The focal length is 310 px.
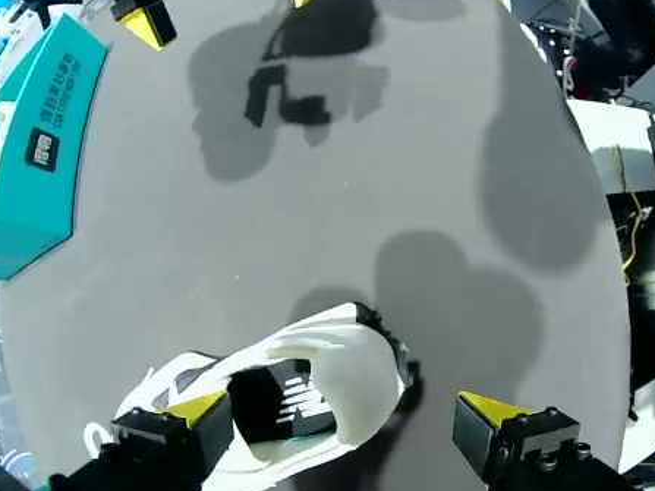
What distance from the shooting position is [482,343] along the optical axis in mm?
216

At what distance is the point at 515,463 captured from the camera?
0.05 meters

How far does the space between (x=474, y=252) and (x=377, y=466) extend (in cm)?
19.9

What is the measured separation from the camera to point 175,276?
10.61 inches

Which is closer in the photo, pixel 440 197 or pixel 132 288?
pixel 440 197

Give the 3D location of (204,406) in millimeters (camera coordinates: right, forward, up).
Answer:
(-40, 83, -49)

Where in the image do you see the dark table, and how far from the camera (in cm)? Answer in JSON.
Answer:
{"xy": [413, 157], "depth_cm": 25.1}

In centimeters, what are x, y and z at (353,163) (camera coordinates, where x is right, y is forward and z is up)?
(2.1, 25.8, 7.0)

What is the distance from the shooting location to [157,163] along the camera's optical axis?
0.30 m

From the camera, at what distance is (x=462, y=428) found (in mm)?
82

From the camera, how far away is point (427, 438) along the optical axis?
209 millimetres

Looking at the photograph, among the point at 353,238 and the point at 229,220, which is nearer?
the point at 353,238

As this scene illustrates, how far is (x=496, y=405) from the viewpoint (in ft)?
0.25

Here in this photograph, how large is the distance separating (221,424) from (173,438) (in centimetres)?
3.2

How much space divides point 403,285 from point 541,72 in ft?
0.95

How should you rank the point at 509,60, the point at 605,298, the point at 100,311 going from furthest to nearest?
the point at 100,311 > the point at 509,60 > the point at 605,298

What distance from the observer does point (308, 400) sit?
0.634 ft

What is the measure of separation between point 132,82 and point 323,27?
0.27m
